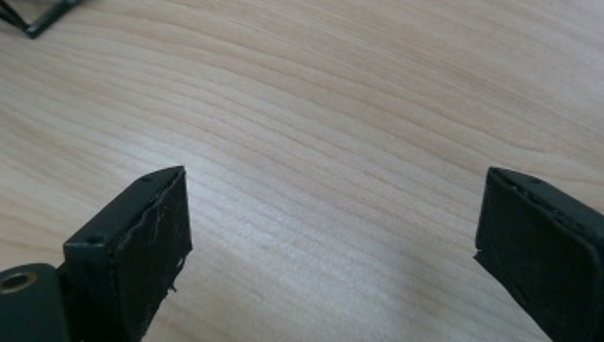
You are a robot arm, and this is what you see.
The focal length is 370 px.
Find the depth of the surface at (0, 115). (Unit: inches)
Estimated at 6.0 in.
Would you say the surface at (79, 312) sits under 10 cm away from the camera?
Yes.
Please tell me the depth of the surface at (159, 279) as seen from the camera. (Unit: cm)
Maybe 8.0 cm.
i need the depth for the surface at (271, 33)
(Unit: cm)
Maybe 17.0 cm.
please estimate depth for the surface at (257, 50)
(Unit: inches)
Approximately 6.5 in.
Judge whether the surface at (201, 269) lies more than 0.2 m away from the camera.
No.
